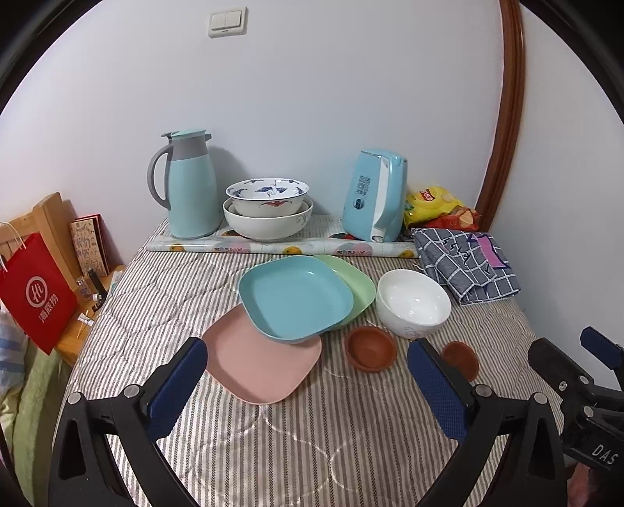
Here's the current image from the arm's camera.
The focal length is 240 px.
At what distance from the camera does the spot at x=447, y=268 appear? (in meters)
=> 0.404 m
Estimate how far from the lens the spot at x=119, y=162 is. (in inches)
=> 18.7 in
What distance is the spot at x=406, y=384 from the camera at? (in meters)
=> 0.282 m
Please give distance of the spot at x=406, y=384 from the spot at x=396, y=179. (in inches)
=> 13.6 in
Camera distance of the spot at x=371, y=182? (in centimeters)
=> 46.1 cm
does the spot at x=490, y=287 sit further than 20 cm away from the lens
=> yep
